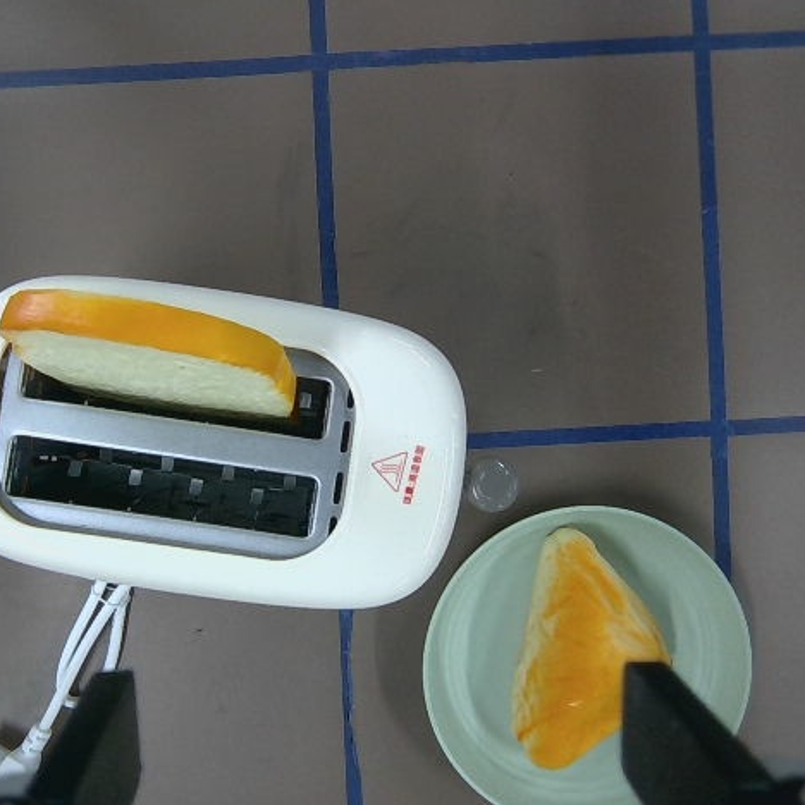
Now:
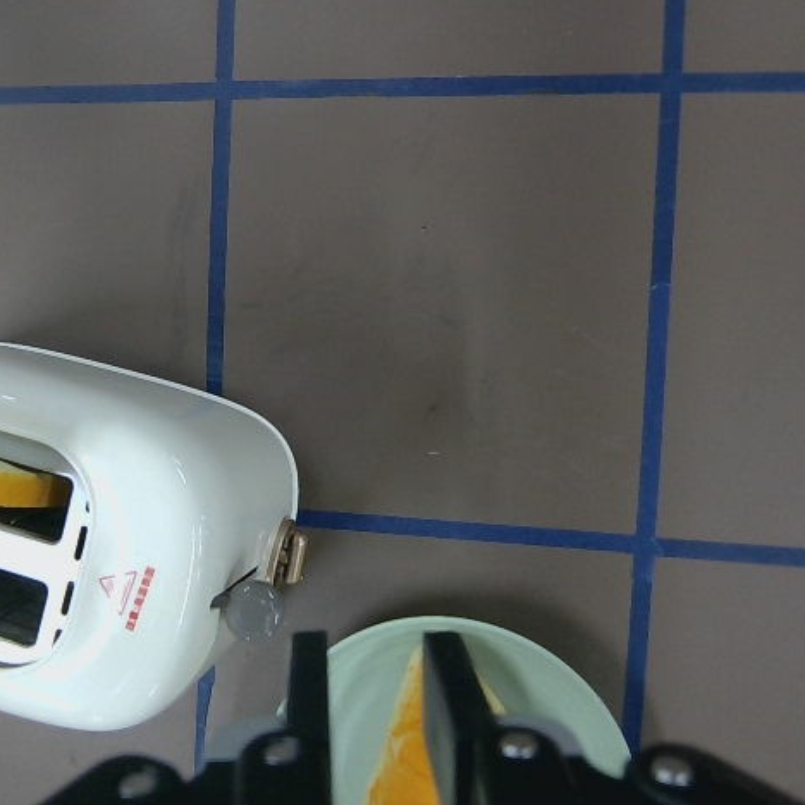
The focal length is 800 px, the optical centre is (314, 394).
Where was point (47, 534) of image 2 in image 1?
[305, 434]
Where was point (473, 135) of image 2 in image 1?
[546, 92]
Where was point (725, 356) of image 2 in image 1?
[765, 264]
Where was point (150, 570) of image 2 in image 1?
[420, 448]
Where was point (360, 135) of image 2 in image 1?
[447, 96]
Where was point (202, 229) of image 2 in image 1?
[309, 189]
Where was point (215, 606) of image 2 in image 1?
[463, 482]
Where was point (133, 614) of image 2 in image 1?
[408, 490]
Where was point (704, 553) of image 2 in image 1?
[766, 428]
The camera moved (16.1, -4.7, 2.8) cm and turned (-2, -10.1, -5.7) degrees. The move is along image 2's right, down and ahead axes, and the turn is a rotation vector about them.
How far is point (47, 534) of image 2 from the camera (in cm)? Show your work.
In image 1: (305, 434)
Lens distortion: small
Corrected for the turn = (305, 434) rotated by (2, 10.1, 5.7) degrees = (444, 412)
Parallax in x = 444 - 47 = 397 px
Pixels from centre = 444 - 314 = 130 px
Depth = (focal length * move right - pixels from centre * move ahead) / parallax = (800 * 16.1 - 130 * 2.8) / 397 = (12880 - 364) / 397 = 12516 / 397 = 31.5 cm
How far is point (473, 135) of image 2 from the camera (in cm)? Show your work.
In image 1: (546, 92)
Lens distortion: small
Corrected for the turn = (546, 92) rotated by (2, 10.1, 5.7) degrees = (747, 70)
Parallax in x = 747 - 473 = 274 px
Pixels from centre = 747 - 314 = 433 px
Depth = (focal length * move right - pixels from centre * move ahead) / parallax = (800 * 16.1 - 433 * 2.8) / 274 = (12880 - 1212.4) / 274 = 11667.6 / 274 = 42.6 cm
